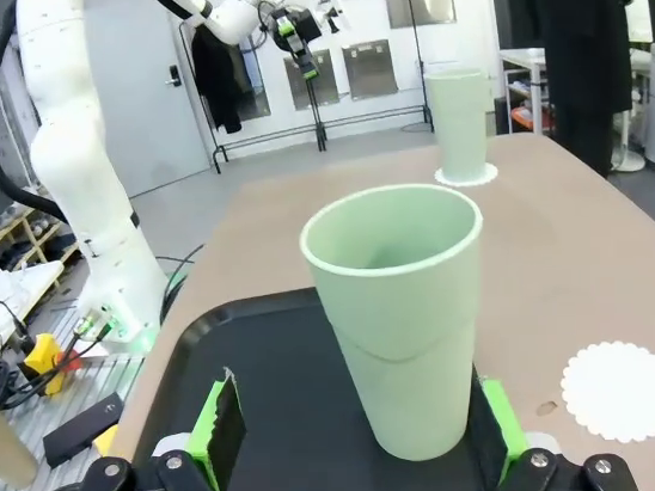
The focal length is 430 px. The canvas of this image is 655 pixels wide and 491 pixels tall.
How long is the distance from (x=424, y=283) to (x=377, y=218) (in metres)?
0.080

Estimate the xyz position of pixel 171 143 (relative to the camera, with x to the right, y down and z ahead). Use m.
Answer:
(-1.520, -0.998, 3.968)

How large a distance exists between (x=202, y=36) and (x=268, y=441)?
12.962 ft

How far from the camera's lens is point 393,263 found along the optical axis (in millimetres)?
255

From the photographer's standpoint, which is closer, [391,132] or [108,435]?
[108,435]

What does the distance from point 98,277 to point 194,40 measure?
3.537 metres

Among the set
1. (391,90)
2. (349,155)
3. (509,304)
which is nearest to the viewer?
(509,304)

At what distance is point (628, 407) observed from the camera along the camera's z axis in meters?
0.236

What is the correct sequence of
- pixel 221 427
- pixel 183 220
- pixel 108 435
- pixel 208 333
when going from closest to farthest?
1. pixel 221 427
2. pixel 208 333
3. pixel 108 435
4. pixel 183 220

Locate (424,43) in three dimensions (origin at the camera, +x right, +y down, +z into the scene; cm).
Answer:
(86.2, -185.4, 359.5)

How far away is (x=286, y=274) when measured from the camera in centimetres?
49.3

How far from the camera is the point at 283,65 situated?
3.705 metres

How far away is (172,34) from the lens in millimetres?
3481

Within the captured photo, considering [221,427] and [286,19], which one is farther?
[286,19]

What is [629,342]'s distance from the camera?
285mm

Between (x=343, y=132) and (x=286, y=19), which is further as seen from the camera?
(x=343, y=132)

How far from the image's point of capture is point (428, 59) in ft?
12.036

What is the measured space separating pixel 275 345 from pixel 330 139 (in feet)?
12.544

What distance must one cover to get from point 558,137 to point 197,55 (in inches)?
121.96

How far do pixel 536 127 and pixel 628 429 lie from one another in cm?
277.4

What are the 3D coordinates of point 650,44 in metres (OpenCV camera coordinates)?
(2.174, -1.430, 2.140)

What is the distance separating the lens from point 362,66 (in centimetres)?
368.8

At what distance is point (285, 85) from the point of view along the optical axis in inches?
149.59
